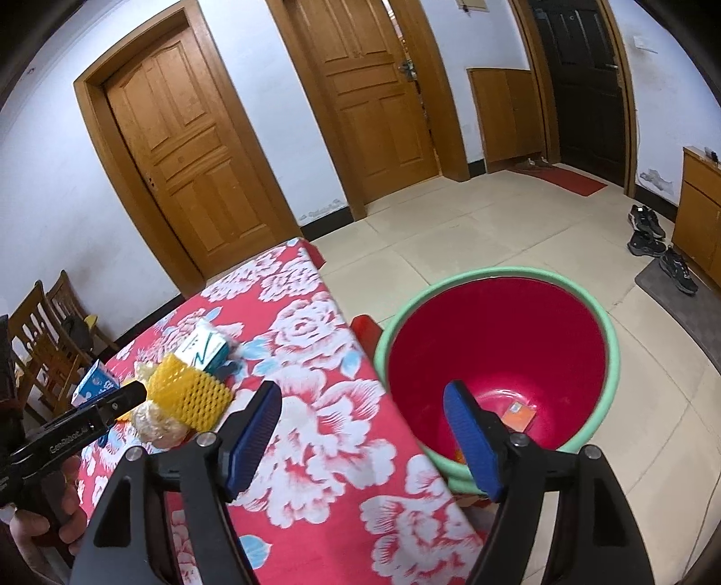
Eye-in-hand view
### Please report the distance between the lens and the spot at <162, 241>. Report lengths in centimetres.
152 centimetres

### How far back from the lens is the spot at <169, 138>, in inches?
49 inches

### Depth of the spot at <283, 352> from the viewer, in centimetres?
28 centimetres

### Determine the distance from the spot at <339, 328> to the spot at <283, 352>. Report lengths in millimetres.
65 millimetres

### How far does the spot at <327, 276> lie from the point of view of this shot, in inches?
57 inches

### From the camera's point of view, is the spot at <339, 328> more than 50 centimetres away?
No

